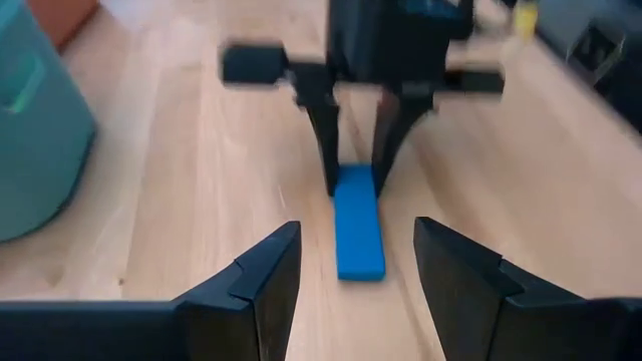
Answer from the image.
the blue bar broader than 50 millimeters no
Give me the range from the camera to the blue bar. 223 millimeters
